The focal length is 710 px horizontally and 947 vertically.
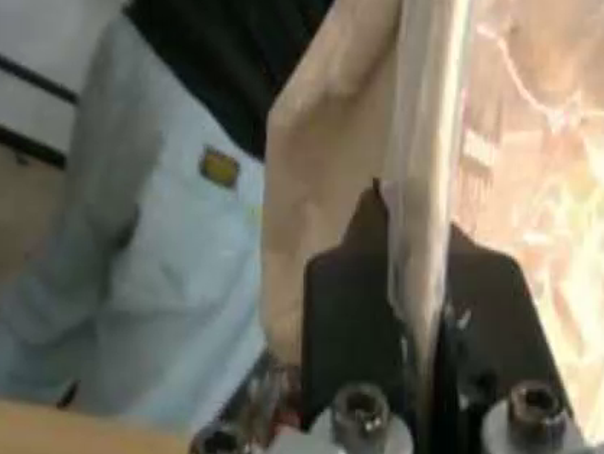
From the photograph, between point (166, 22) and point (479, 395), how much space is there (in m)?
0.881

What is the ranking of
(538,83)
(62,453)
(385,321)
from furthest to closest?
(62,453), (538,83), (385,321)

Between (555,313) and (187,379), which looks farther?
(187,379)

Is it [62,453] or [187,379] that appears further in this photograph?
[187,379]

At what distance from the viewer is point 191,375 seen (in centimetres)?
99.4

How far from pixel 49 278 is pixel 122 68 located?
31.8cm

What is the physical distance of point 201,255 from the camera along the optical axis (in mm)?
949

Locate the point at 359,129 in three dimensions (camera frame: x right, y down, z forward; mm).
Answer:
(14, -17, 170)

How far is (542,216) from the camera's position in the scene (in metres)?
0.181

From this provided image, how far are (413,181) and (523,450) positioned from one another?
0.038 metres

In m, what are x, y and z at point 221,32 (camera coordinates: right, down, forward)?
(-0.101, -0.184, 0.904)

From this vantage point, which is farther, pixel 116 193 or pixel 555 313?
pixel 116 193

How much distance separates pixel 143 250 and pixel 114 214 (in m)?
0.070

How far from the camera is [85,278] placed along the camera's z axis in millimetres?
1082

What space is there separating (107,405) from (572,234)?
3.025 ft

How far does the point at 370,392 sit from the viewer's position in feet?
0.330

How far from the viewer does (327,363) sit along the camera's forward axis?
10.9 cm

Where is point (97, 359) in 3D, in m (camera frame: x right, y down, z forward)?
(-0.295, 0.144, 1.030)

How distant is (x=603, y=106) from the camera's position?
0.595ft

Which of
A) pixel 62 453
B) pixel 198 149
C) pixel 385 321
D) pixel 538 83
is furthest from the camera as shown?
pixel 198 149

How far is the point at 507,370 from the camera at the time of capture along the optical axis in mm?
108

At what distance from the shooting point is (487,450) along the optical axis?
0.096 m
